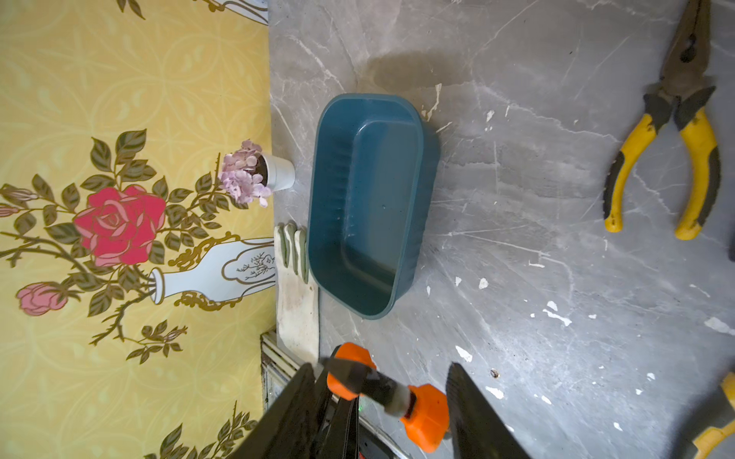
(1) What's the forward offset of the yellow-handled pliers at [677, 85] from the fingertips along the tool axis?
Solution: 5.6 in more.
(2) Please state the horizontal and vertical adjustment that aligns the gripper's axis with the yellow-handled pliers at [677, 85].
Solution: You'd move 8.3 in to the right and 3.7 in up.
